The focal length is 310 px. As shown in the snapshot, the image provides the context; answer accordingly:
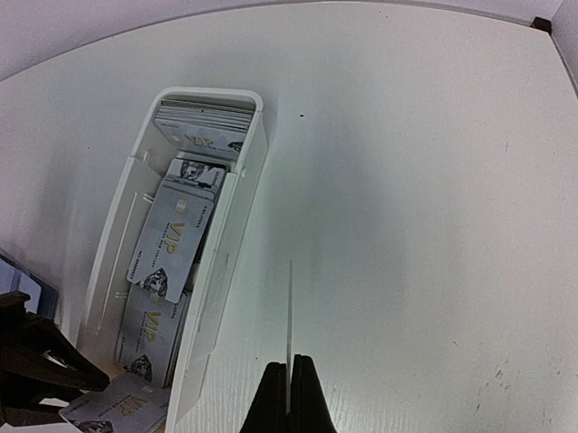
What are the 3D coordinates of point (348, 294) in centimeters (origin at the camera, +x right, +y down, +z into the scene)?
(5.1, 6.1, 23.5)

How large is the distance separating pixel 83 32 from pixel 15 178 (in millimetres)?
258

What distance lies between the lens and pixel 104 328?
215 millimetres

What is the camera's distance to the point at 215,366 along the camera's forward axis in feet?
0.77

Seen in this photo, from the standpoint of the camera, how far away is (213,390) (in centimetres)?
23.0

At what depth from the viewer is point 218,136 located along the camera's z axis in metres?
0.23

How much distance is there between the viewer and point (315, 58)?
295 millimetres

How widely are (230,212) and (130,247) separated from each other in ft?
0.33

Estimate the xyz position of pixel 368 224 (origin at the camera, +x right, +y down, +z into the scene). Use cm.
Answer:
(7.0, 0.6, 24.6)

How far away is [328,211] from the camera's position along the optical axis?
253mm

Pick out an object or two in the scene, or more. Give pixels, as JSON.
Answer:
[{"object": "long white tray", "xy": [226, 262]}]

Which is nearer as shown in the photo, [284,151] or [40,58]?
[284,151]

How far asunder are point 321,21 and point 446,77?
0.507 ft

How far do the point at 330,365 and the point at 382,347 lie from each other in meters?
0.04

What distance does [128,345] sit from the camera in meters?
0.23

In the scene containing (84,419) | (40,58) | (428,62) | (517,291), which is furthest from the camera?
(40,58)

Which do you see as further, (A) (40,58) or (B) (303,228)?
(A) (40,58)

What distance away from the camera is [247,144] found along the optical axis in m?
0.21
